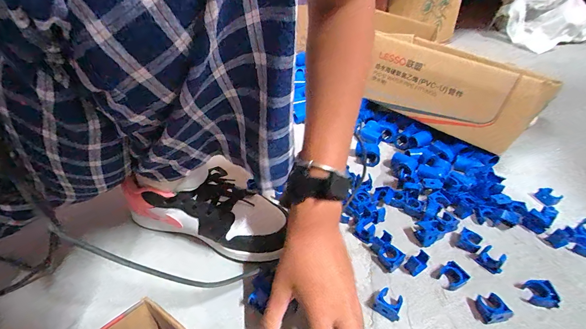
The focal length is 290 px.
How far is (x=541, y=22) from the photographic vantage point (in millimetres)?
1129

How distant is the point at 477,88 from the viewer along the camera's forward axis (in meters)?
0.478

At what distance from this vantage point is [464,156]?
1.644 feet

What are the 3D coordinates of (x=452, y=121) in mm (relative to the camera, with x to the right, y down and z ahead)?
(277, -75, 501)

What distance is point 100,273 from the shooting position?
1.203 ft

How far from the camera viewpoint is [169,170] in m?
0.311

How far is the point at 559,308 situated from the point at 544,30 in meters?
1.277

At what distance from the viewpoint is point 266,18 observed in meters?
0.178

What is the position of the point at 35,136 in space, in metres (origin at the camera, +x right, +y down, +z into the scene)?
(-0.204, -0.022, 0.228)

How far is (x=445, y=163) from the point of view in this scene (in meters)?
0.491

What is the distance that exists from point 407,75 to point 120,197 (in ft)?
1.723

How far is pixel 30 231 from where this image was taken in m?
0.384

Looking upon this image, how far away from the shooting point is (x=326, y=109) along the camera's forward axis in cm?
27.5

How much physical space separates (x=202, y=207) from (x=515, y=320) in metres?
0.383

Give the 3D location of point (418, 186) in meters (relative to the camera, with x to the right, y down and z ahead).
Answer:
(0.202, 0.036, 0.463)

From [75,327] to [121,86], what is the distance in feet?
1.031

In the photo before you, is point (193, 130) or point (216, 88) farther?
point (193, 130)

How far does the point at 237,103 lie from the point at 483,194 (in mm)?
403

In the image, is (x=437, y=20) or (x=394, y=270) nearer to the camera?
(x=394, y=270)

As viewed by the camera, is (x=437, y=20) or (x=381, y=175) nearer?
(x=381, y=175)

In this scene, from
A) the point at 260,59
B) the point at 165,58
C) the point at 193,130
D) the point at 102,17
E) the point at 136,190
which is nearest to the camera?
the point at 102,17

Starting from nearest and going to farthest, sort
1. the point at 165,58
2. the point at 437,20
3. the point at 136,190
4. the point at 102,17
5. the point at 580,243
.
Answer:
the point at 102,17 → the point at 165,58 → the point at 136,190 → the point at 580,243 → the point at 437,20

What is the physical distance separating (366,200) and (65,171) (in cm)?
37.7
